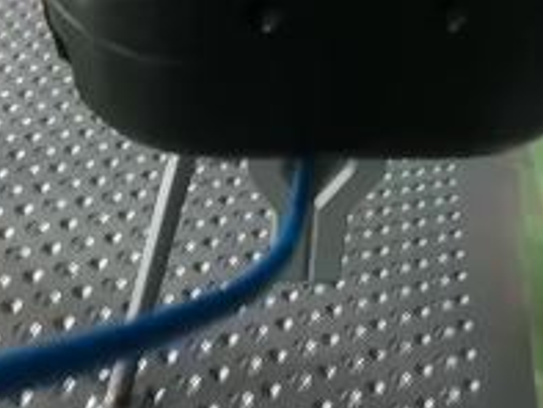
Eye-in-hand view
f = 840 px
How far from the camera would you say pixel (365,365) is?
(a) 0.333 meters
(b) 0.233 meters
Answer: (a) 0.333 meters
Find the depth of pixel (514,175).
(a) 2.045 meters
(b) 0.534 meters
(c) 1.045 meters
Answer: (b) 0.534 meters
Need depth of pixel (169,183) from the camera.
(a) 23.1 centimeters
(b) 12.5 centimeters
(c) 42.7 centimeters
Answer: (a) 23.1 centimeters
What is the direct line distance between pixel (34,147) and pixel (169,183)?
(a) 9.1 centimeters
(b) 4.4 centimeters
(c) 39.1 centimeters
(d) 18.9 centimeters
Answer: (d) 18.9 centimeters
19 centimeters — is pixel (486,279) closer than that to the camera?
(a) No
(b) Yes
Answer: (a) No
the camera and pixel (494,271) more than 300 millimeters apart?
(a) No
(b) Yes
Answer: (b) Yes
